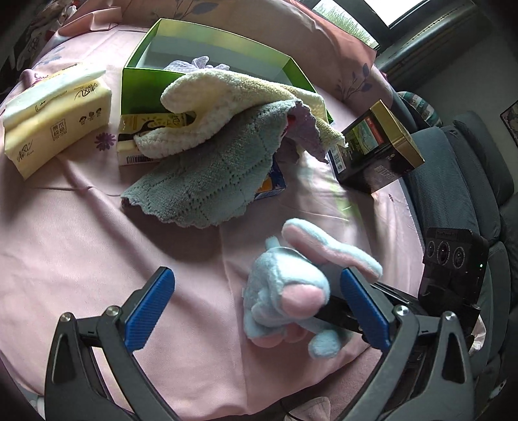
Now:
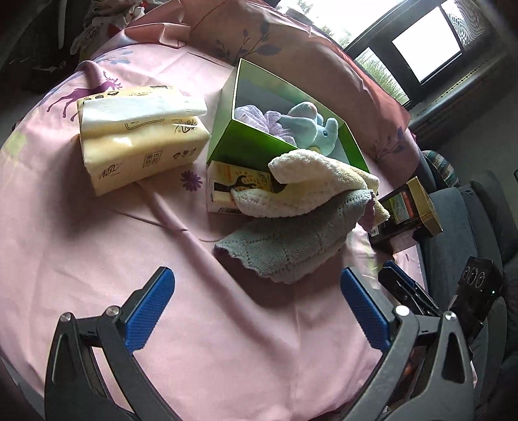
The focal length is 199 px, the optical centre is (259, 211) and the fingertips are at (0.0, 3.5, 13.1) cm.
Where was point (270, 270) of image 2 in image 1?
[171, 212]
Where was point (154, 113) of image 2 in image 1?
[56, 89]
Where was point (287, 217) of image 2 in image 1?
[190, 148]
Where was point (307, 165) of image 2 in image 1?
[195, 83]
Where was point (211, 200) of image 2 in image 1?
[116, 152]
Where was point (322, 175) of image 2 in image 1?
[216, 88]
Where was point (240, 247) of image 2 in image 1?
[140, 193]
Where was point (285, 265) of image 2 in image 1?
[187, 203]
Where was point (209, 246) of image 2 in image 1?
[117, 200]
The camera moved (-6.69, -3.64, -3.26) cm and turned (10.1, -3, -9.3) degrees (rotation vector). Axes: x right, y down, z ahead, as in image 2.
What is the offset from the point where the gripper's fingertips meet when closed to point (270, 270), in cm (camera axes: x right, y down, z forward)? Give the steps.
Same point in image 1: (171, 212)
Lens distortion: small
Without the rotation = (171, 212) rotated by (-10.1, 3, 9.3) degrees = (180, 234)
Shift in x = 180 - 270 = -90 px
Pixels from centre = 180 - 259 = -79 px
Depth = (focal length * move right - pixels from centre * move ahead) / shift = (199 * (-6.69) - (-79) * (-3.26)) / (-90) = (-1331.31 - 257.54) / (-90) = -1588.85 / (-90) = 17.7 cm
Right of the camera ≈ 1.0 cm
Down from the camera ≈ 5.4 cm
Offset = (right, down, depth) - fingertips = (1.0, 5.4, 17.7) - (0.0, 3.5, 13.1) = (1.0, 1.9, 4.6) cm
Between the fingers? no
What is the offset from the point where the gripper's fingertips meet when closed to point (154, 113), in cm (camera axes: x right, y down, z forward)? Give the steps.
Same point in image 1: (56, 89)
Lens distortion: too large to triangulate
Depth ≈ 13.4 cm
Right of the camera ≈ -8.8 cm
Down from the camera ≈ -8.2 cm
Offset = (right, down, depth) - fingertips = (-8.8, -8.2, 13.4) - (0.0, 3.5, 13.1) = (-8.8, -11.7, 0.3) cm
Between the fingers? no
